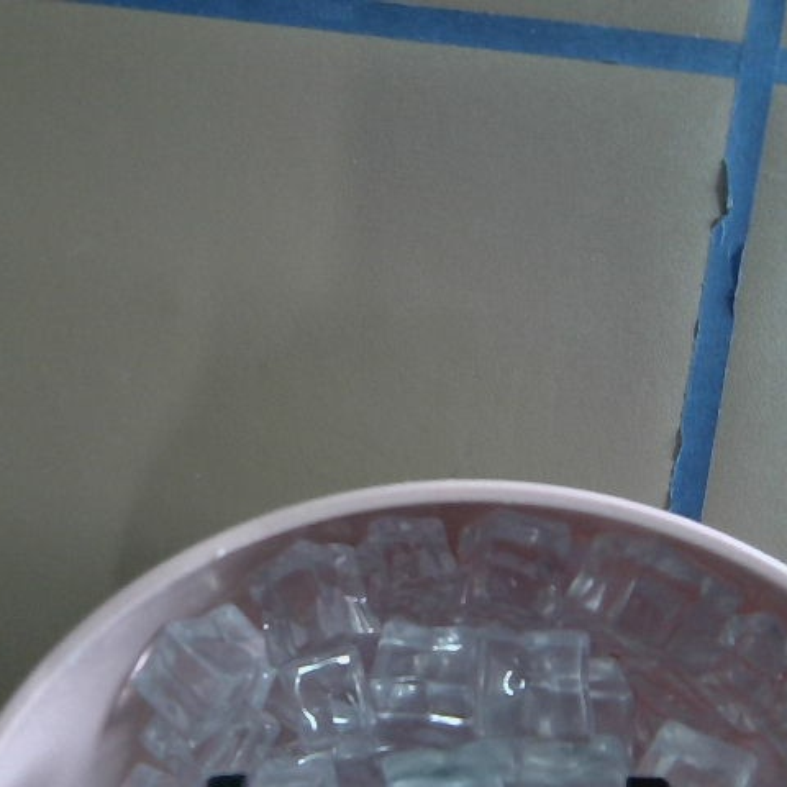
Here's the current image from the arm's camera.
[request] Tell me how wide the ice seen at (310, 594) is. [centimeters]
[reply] 2.4 cm
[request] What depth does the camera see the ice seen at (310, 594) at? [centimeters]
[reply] 17.8 cm
